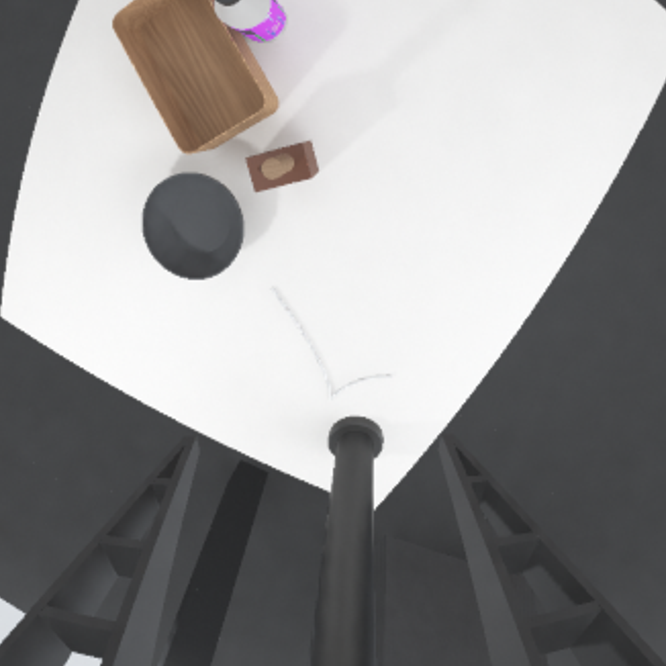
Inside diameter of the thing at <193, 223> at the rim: 140 millimetres
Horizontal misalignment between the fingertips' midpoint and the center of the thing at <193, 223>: 226 millimetres
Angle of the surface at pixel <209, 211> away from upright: 90 degrees
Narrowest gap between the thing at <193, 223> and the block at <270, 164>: 38 millimetres
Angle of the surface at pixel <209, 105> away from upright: 90 degrees
